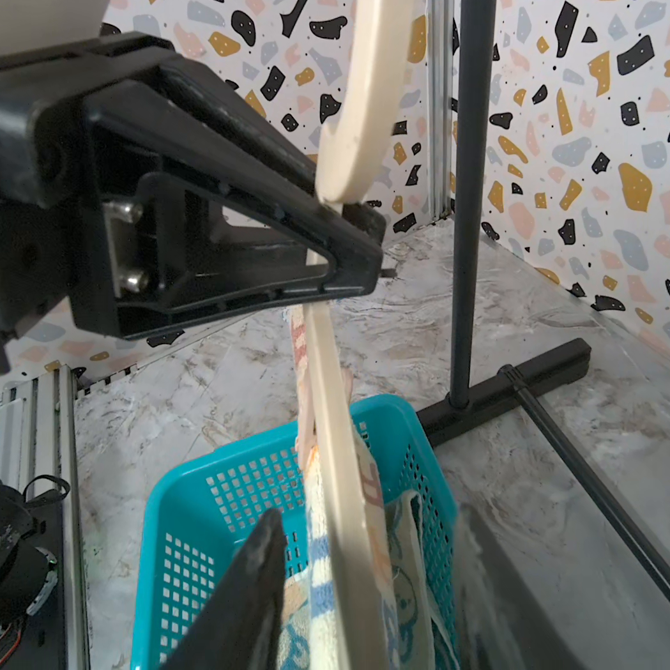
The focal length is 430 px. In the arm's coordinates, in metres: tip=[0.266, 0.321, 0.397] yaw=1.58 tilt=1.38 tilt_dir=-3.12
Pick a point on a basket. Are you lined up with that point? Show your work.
Basket: pixel (210, 498)
Spot straight below the gripper: (373, 535)
Gap right in the picture: about -0.188 m
Gap up in the picture: about 0.176 m
Picture right, in the arm's axes = (cos(yaw), sin(yaw)) = (cos(1.58), sin(1.58)) = (-0.009, 1.000)
Picture up, in the arm's axes = (-sin(yaw), cos(yaw)) = (-1.000, -0.009)
Move = gap right * picture right + gap up * picture up = -0.188 * (-0.009, 1.000) + 0.176 * (-1.000, -0.009) = (-0.174, -0.190) m
Target = tip + move = (0.266, 0.321) + (-0.174, -0.190) = (0.092, 0.131) m
Length of the move = sqrt((-0.174)^2 + (-0.190)^2) = 0.258 m
Lined up (within 0.02 m)? 0.258 >= 0.02, so no
